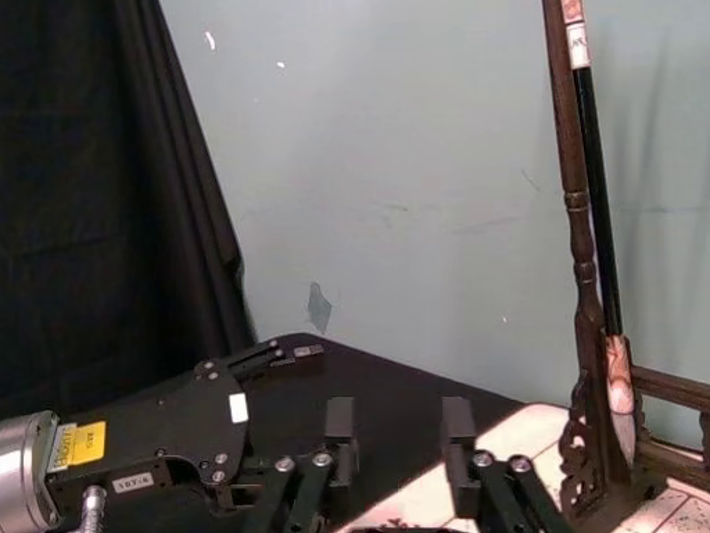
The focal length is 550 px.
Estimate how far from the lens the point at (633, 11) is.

I'd say 33.4cm.

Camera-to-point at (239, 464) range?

That's 26.3cm.

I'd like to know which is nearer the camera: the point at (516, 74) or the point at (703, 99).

The point at (703, 99) is closest.

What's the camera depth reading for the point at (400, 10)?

Around 49.6cm.

